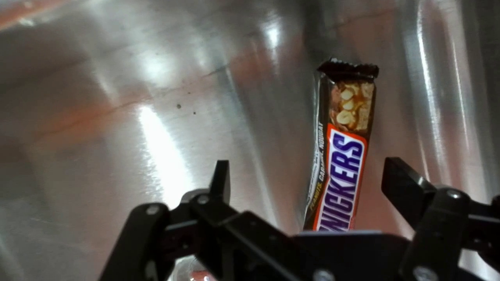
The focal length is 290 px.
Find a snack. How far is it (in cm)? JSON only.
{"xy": [346, 89], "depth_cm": 15.8}
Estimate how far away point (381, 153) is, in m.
0.190
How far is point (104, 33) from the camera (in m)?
0.177
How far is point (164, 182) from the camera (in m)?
0.207
